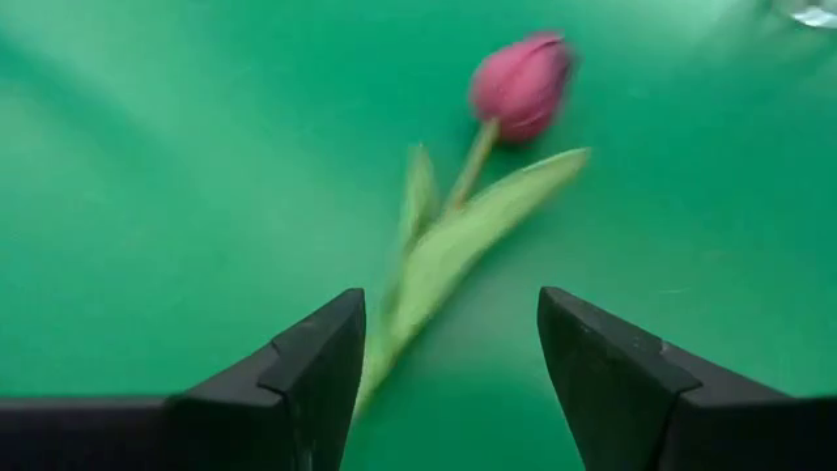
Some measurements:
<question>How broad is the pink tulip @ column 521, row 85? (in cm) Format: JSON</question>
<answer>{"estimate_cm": 4.0}</answer>
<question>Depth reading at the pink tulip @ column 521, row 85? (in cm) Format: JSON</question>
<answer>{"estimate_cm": 16.6}</answer>
